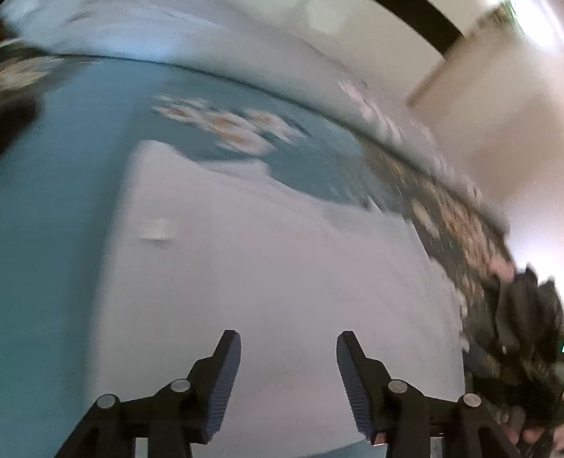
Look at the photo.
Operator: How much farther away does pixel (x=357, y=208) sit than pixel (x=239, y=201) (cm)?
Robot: Seen from the camera, pixel (x=357, y=208) lies further off than pixel (x=239, y=201) by about 9.2 centimeters.
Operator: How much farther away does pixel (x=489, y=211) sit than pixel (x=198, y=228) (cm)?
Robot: Seen from the camera, pixel (x=489, y=211) lies further off than pixel (x=198, y=228) by about 53.9 centimeters.
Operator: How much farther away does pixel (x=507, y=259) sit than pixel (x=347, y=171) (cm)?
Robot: Seen from the camera, pixel (x=507, y=259) lies further off than pixel (x=347, y=171) by about 29.5 centimeters.
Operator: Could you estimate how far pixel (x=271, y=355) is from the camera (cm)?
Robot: From where the picture was taken, pixel (x=271, y=355) is about 16.2 centimeters away.
